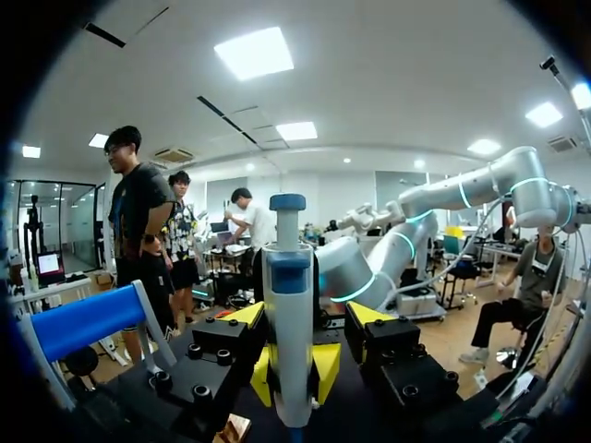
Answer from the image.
Between pixel 288,123 and the pipette at 288,333, the one closer to the camera is the pipette at 288,333.
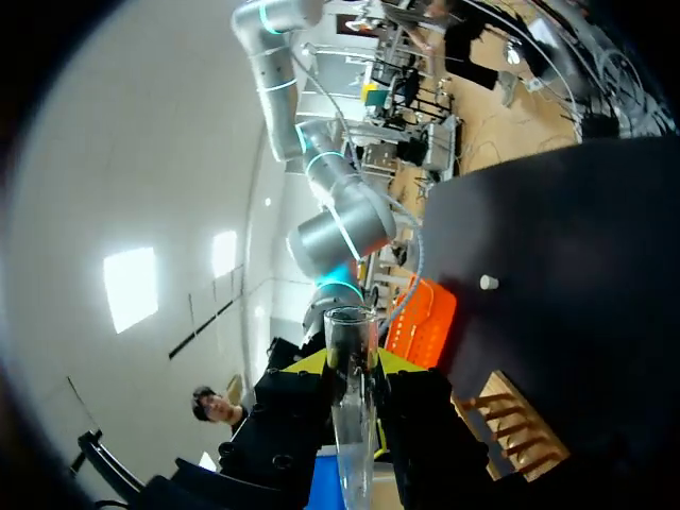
Between the stopper at 488,283 and pixel 312,111, the one closer to the camera is the stopper at 488,283.
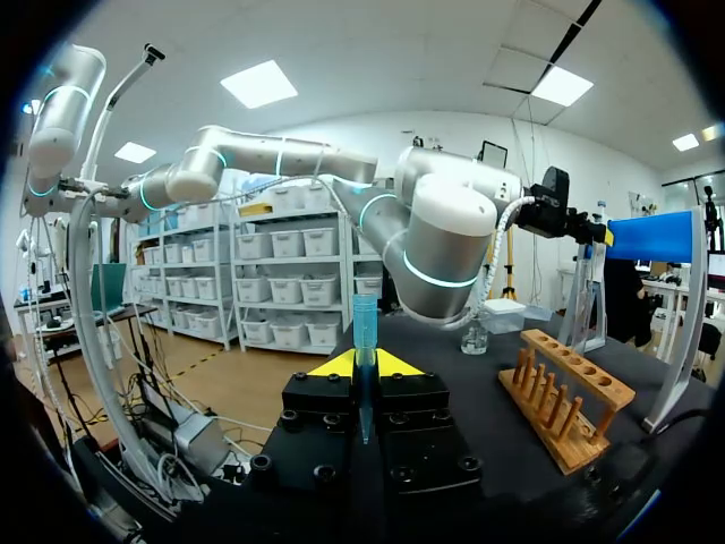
Between pixel 269,111 and pixel 458,363, the one closer to the camera is pixel 458,363.
